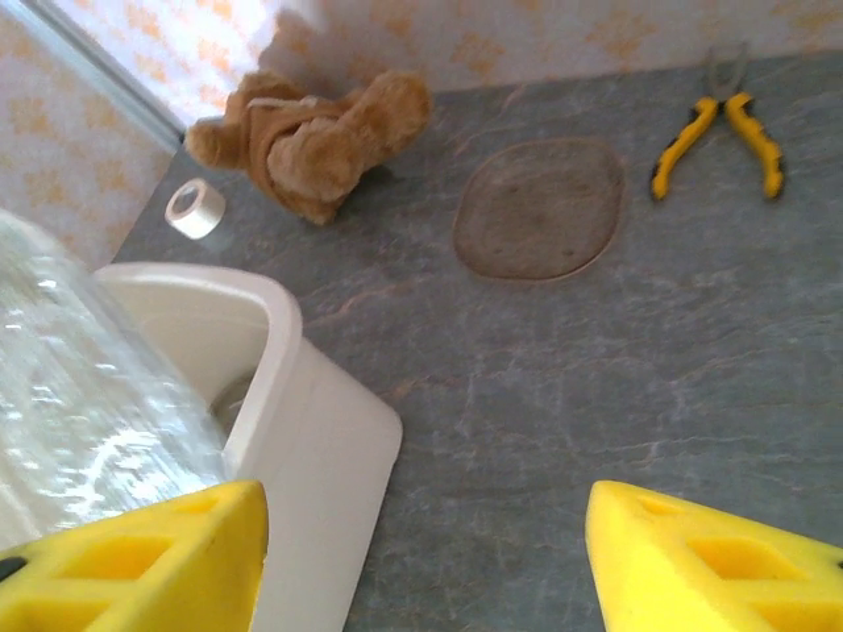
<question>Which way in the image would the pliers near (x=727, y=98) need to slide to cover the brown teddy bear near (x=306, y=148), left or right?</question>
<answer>Left</answer>
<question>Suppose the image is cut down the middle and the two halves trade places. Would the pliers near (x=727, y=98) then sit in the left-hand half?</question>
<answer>Yes</answer>
